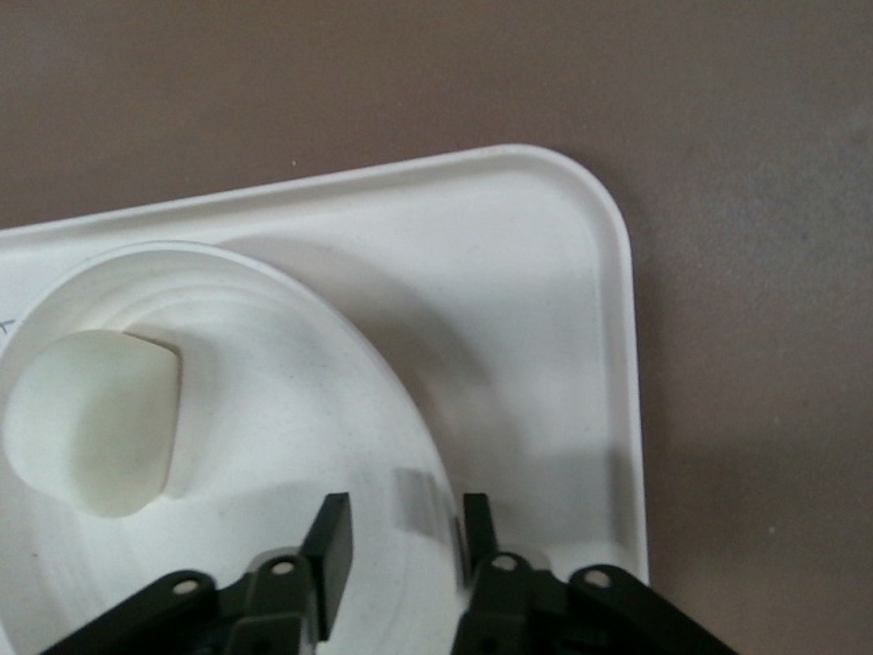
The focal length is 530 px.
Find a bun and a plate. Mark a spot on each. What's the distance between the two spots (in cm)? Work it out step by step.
Bun: pixel (87, 423), depth ≈ 16.3 cm
Plate: pixel (273, 410), depth ≈ 17.9 cm
Offset across the image ≈ 5.3 cm
Depth offset = 17.9 − 16.3 = 1.6 cm
Straight-line distance = √(offset across the image² + depth offset²) = √(5.3² + 1.6²) = 5.5 cm
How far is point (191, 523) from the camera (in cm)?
19.3
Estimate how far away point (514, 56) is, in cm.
15.6
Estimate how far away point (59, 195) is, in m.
0.214
